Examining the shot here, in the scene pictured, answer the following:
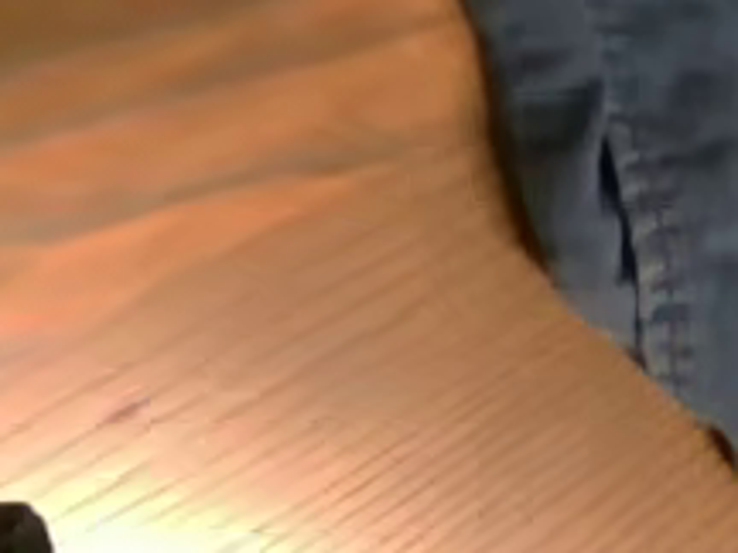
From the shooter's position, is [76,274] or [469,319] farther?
[469,319]

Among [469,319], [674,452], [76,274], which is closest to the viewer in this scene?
[76,274]

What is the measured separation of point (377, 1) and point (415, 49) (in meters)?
0.011

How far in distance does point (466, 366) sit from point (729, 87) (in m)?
0.074

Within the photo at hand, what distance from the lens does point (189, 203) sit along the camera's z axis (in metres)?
0.190

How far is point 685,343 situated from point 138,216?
98mm

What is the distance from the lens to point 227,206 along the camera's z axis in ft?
0.633

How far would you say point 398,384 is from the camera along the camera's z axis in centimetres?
21.0

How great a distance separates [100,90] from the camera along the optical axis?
0.182 meters

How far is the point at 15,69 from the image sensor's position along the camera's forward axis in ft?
0.580

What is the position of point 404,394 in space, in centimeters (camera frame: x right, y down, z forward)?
(0.7, 2.1, 21.0)

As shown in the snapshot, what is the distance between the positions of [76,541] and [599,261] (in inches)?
3.94

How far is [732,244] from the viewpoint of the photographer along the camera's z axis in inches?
7.92

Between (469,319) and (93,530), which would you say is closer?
(93,530)

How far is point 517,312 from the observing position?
21.7 centimetres

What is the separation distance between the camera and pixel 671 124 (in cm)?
20.3

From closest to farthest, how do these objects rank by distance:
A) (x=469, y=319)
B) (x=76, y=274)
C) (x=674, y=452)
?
(x=76, y=274) → (x=469, y=319) → (x=674, y=452)

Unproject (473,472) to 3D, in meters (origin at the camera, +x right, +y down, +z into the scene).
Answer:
(0.020, 0.037, 0.218)

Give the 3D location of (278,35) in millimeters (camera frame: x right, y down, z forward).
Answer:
(-16, -42, 192)

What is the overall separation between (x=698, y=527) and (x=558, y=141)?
98 millimetres

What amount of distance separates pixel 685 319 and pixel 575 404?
0.037 metres

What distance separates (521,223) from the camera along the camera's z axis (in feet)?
0.706
